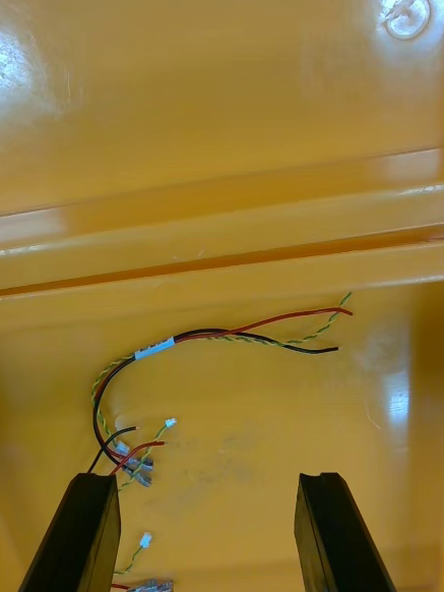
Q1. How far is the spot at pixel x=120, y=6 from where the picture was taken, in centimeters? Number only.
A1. 16.3

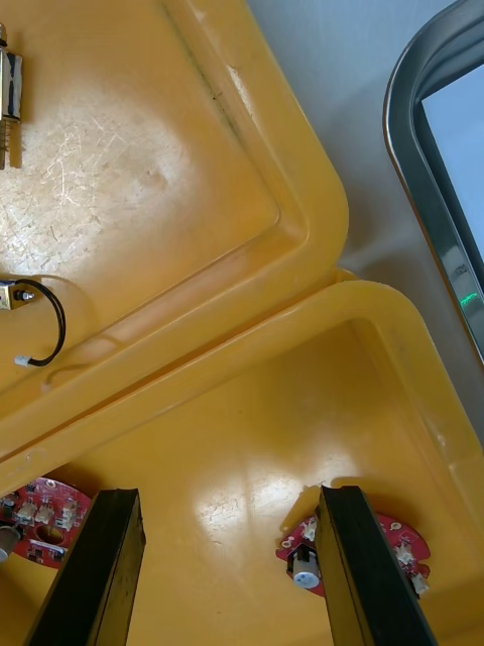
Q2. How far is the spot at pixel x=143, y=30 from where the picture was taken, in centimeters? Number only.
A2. 18.1

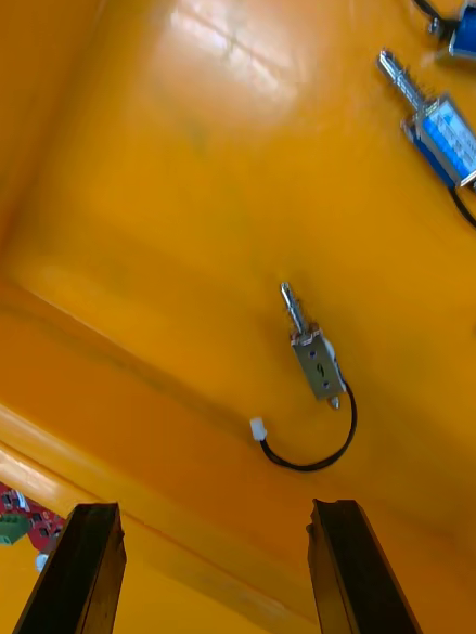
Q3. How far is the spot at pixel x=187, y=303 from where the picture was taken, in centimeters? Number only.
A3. 19.1

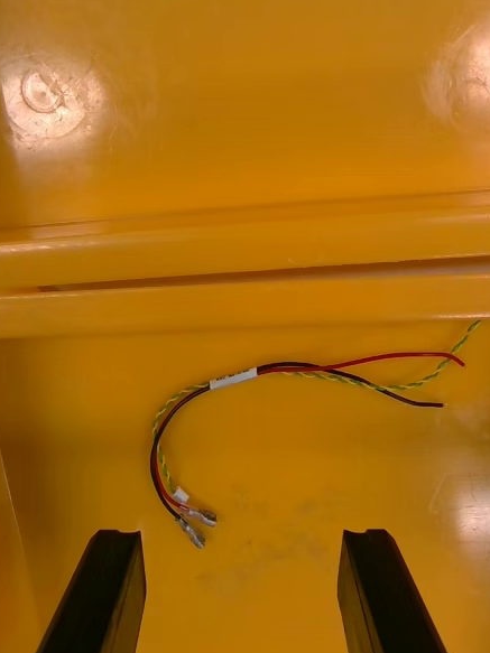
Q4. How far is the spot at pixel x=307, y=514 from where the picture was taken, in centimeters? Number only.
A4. 23.4

